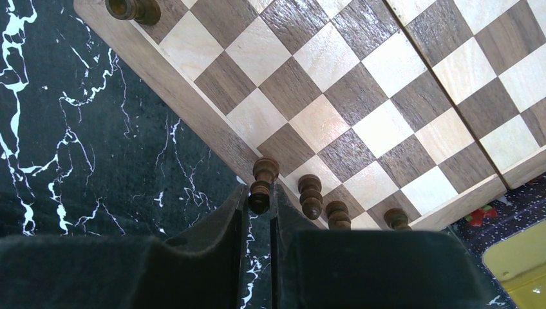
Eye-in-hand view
* **lens-to-pixel x=217, y=271 distance (centimeters):** 6.0
* **true distance pixel x=212, y=129 to pixel x=476, y=211 (centimeters):** 20.5
* **depth reading for pixel x=476, y=211 (centimeters):** 20.8
* **pixel x=464, y=50 z distance from camera (centimeters):** 16.6
* **pixel x=259, y=143 depth estimate (centimeters):** 19.7
* **pixel x=212, y=129 camera distance (centimeters):** 19.5
* **pixel x=310, y=61 distance from viewpoint (centimeters):** 17.4
* **pixel x=271, y=51 camera distance (centimeters):** 17.3
